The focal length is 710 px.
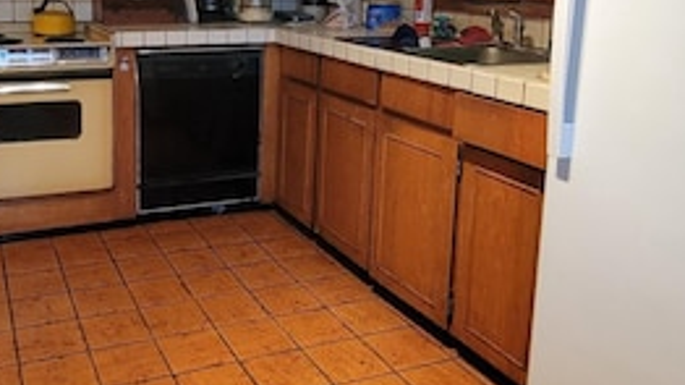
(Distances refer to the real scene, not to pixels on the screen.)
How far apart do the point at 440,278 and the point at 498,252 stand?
30cm

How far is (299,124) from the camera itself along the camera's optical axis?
3.09 meters

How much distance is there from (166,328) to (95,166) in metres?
0.94

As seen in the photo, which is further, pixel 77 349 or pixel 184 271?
pixel 184 271

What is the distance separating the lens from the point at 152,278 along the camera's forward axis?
2634 millimetres

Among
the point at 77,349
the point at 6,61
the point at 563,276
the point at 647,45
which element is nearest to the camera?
the point at 647,45

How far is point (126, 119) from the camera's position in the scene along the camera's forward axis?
2919mm

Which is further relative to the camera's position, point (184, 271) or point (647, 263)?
point (184, 271)

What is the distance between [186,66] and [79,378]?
56.5 inches

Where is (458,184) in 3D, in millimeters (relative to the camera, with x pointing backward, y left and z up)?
(-2173, -319, 34)

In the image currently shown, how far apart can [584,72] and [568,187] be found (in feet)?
0.80

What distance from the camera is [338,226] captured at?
2.88 meters

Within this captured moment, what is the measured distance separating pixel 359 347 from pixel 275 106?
51.3 inches

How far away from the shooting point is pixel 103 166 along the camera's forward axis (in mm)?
2922

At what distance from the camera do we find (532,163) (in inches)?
74.5

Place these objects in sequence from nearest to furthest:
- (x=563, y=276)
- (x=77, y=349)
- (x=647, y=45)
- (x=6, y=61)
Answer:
(x=647, y=45) → (x=563, y=276) → (x=77, y=349) → (x=6, y=61)

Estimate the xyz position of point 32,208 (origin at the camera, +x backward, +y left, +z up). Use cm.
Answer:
(-284, 131, -7)

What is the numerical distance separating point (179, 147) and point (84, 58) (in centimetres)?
59

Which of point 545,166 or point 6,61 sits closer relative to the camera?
point 545,166

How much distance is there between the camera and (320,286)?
2694mm

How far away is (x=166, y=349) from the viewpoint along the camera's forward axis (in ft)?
7.17

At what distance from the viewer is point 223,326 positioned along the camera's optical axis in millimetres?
2357

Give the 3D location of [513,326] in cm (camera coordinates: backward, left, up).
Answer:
(-207, -43, -34)
